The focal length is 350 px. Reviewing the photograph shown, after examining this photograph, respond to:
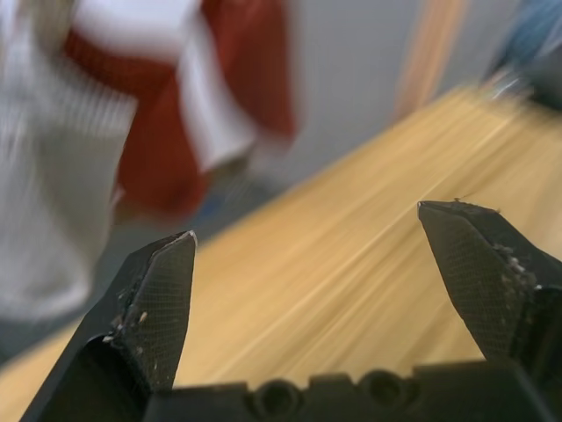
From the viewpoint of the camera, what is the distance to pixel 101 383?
0.060 m

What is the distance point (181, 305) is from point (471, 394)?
67 mm

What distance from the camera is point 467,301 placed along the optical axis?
8.2 centimetres

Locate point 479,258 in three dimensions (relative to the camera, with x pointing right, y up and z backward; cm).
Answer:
(4.2, -1.2, -7.5)

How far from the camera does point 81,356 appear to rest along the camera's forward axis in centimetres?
5.8

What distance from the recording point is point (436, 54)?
19.68 inches

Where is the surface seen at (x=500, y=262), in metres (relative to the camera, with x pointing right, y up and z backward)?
(0.043, -0.011, -0.068)

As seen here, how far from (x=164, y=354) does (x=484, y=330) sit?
70mm

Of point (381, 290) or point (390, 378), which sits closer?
point (390, 378)

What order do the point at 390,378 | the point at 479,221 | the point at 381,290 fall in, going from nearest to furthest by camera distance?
the point at 390,378, the point at 479,221, the point at 381,290

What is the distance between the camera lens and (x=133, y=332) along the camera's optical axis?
6.2cm

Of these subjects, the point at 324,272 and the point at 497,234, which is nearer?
the point at 497,234

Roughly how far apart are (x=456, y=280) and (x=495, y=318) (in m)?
0.018

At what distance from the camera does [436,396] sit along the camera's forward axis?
5.1cm

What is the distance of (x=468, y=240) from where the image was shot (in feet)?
0.260

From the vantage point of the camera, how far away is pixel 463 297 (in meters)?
0.084

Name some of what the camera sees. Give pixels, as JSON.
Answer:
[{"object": "hanging socks", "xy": [105, 150]}]
